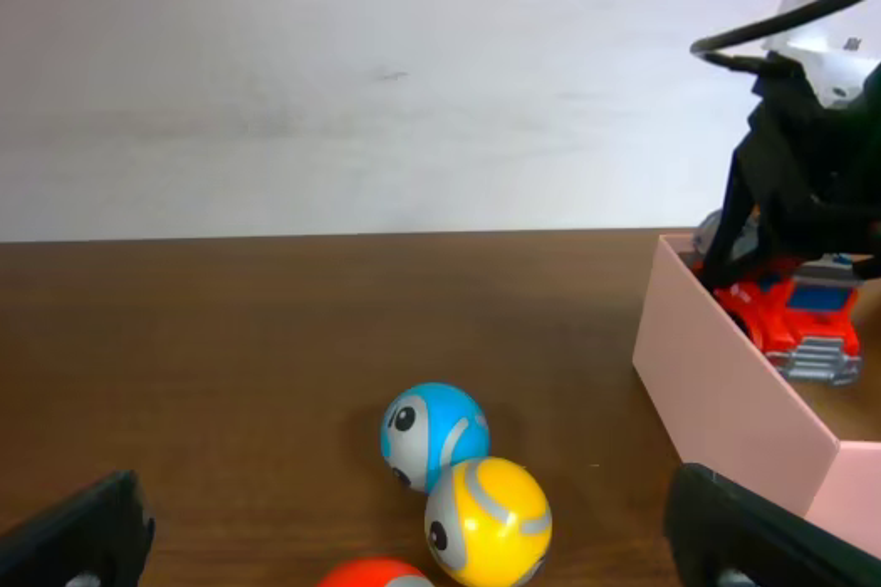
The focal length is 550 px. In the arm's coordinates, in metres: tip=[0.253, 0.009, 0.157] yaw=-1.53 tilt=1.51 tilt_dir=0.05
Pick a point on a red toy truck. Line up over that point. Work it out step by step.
Red toy truck: pixel (796, 319)
Spot straight below the gripper: below the image
Gap right in the image ≈ 0.200 m
Gap up in the image ≈ 0.180 m
Image right, in the arm's axes = (cos(yaw), sin(yaw)) = (cos(-1.53), sin(-1.53)) = (0.041, -0.999)
Image up, in the arm's axes = (-sin(yaw), cos(yaw)) = (0.999, 0.041)
Move = gap right × image right + gap up × image up = 0.200 × (0.041, -0.999) + 0.180 × (0.999, 0.041) = (0.188, -0.192) m
Goal = tip + move = (0.253, 0.009) + (0.188, -0.192) = (0.441, -0.183) m
Length of the move = √(0.188² + (-0.192)²) = 0.269 m
Lined up already (within 0.02 m)? 0.269 ≥ 0.02, so no
